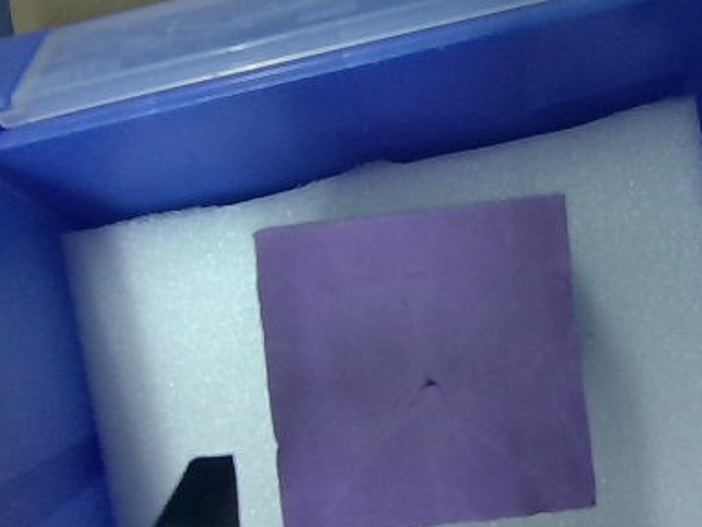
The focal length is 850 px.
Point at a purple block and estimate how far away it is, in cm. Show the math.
Location: (423, 363)
Endpoints: (406, 214), (443, 522)
Size in pixels = √((443 - 406)² + (522 - 214)²) = 310 px
True size ≈ 5.6 cm
Depth = focal length · true size / size in pixels = 850 · 5.6 / 310 = 15.4 cm
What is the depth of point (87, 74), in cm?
19.2
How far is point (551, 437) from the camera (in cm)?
15.6
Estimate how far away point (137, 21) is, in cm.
20.7
